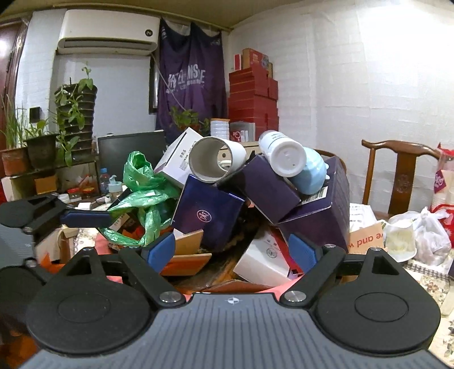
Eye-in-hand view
[request] If this were one lens of a stereo pair, which would show the smaller disparity between left and right images: the air conditioner or the white tube?
[reply] the air conditioner
[request] Before grasping, the arm should get the air conditioner into the image centre. Should the camera yaw right or left?
[reply] left
[request] If this photo were flipped top to bottom, would the air conditioner appear to the left or right of the white tube?
[reply] left
[request] If they were exactly equal in size, which would fill more of the frame: the white tube or the air conditioner?
[reply] the white tube
